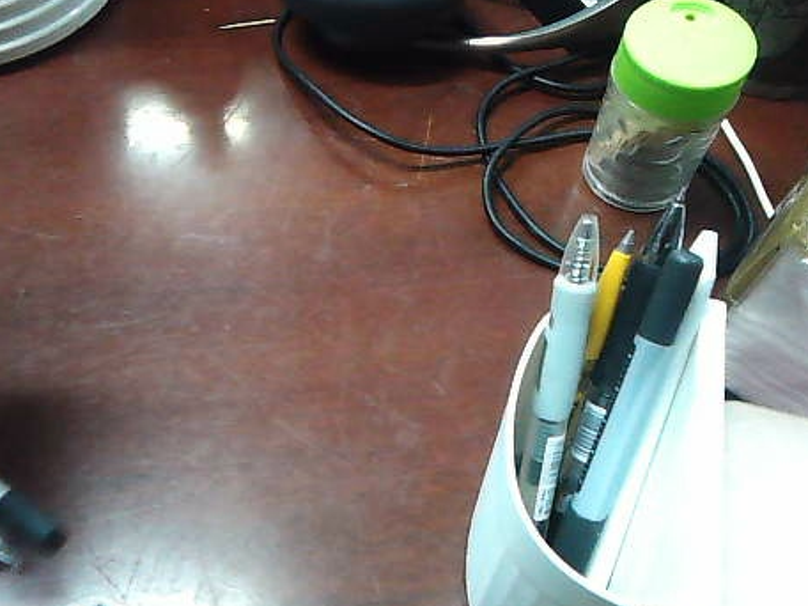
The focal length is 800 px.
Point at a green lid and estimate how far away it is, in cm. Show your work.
Pixel: (688, 50)
Edge pixels: (622, 35), (742, 77)
Size in the image = sqrt((742 - 622)**2 + (77 - 35)**2) = 127 px
Actual size ~ 4.7 cm
Depth = focal length * actual size / size in the image = 800 * 4.7 / 127 = 29.6 cm
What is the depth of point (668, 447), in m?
0.21
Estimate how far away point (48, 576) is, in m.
0.28
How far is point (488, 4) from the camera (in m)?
0.46
